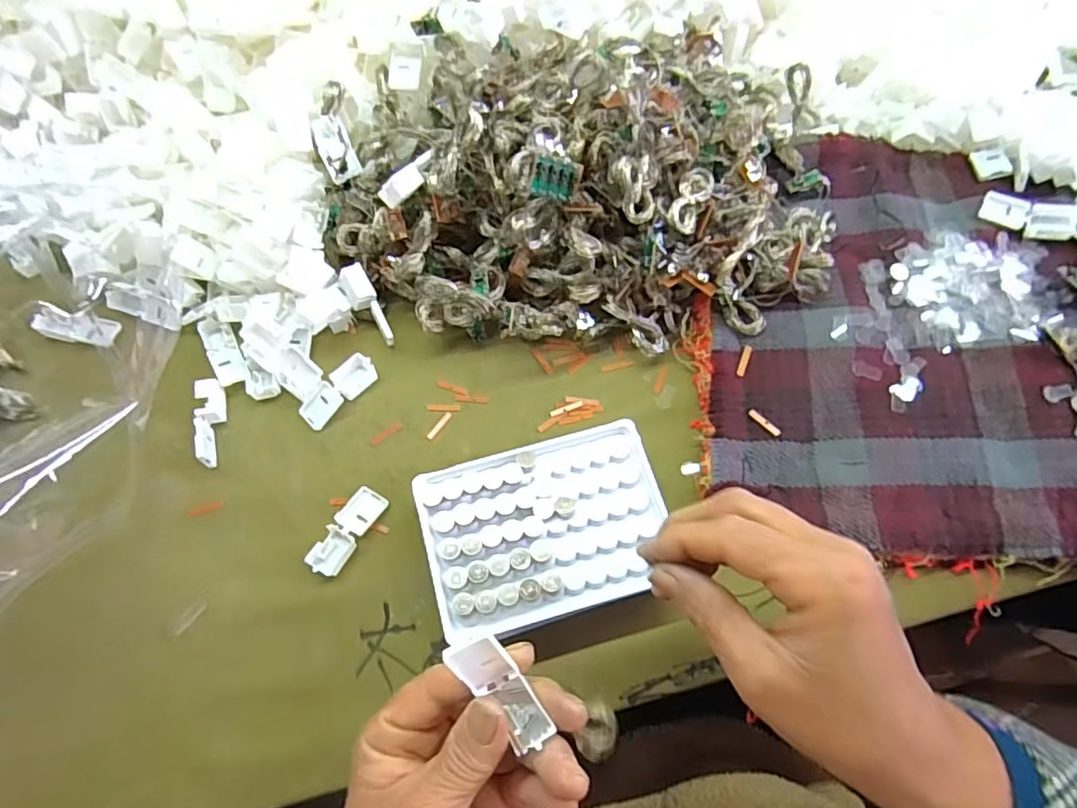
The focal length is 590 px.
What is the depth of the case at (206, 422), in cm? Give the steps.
Endpoints: (211, 378), (208, 468)
Real size ≈ 5.6 cm
Size in the image = √((211 − 208)² + (468 − 378)²) = 90 px
Depth = focal length × real size ÷ size in the image = 590 × 5.6 ÷ 90 = 36.7 cm
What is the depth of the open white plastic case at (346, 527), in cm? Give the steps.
Endpoints: (376, 492), (315, 574)
Real size ≈ 6.0 cm
Size in the image = √((376 − 315)² + (574 − 492)²) = 102 px
Depth = focal length × real size ÷ size in the image = 590 × 6.0 ÷ 102 = 34.7 cm
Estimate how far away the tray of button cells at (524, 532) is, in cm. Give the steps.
Endpoints: (429, 569), (666, 505)
Real size ≈ 13.3 cm
Size in the image = √((666 − 429)² + (569 − 505)²) = 245 px
Depth = focal length × real size ÷ size in the image = 590 × 13.3 ÷ 245 = 32.0 cm
